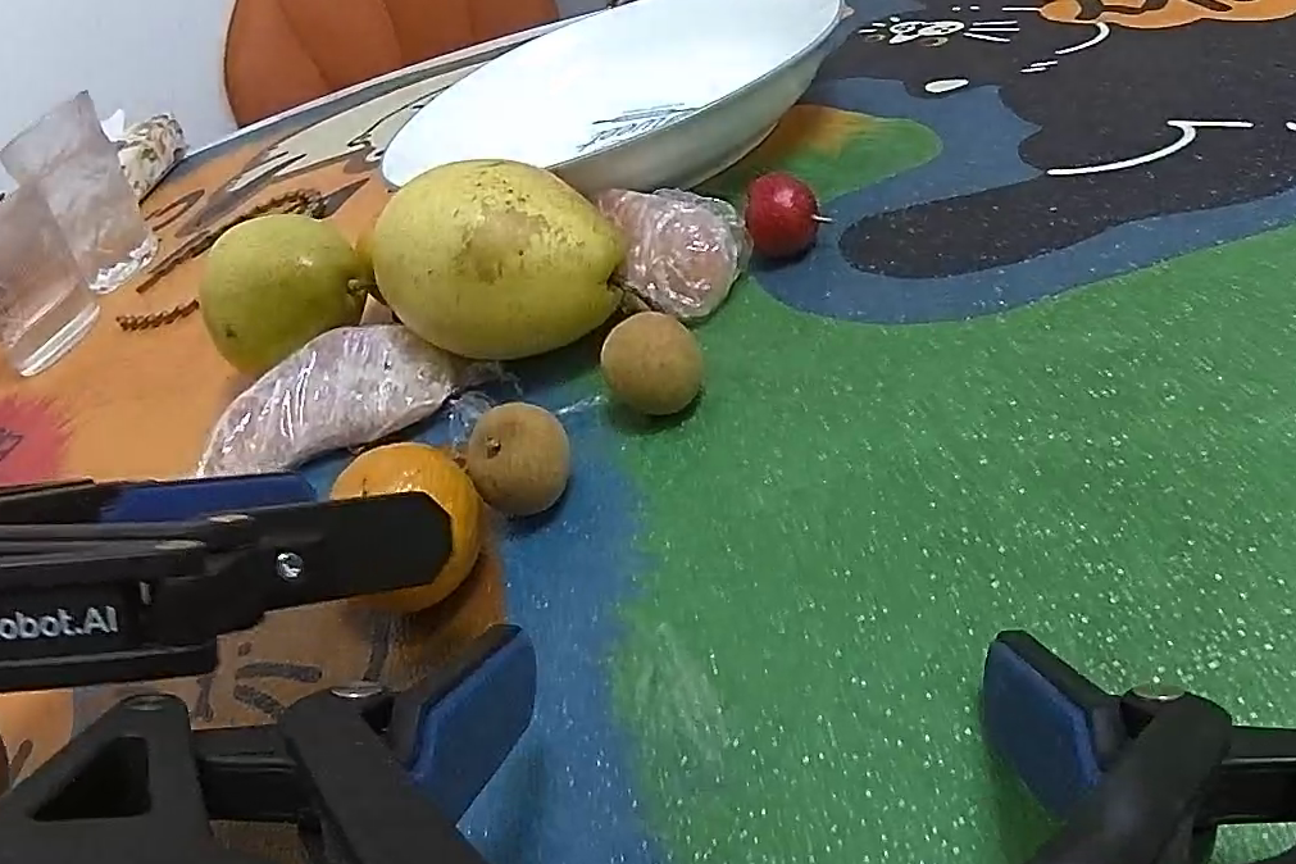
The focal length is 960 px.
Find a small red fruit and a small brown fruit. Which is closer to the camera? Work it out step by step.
Small red fruit: at (776, 205), depth: about 28.5 cm
Small brown fruit: at (519, 460), depth: about 22.3 cm
Depths: 22.3 < 28.5
Closer to the camera: small brown fruit
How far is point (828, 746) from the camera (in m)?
0.165
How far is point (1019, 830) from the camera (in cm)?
14.1
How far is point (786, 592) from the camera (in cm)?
19.6
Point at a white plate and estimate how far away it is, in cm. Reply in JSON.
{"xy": [640, 96], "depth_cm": 43.4}
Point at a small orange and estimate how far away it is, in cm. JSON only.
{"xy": [405, 465], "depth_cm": 21.0}
